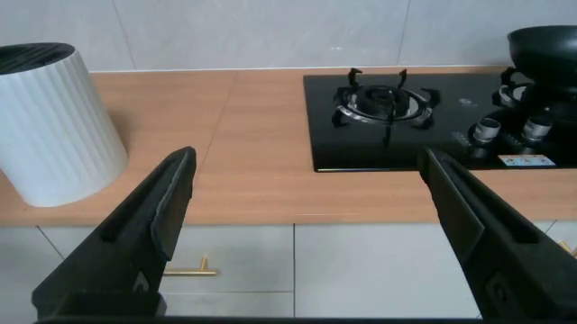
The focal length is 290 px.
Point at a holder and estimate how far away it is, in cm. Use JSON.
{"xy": [54, 121], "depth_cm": 37.9}
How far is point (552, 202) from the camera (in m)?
0.426
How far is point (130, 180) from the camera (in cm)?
45.8
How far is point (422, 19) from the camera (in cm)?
79.7
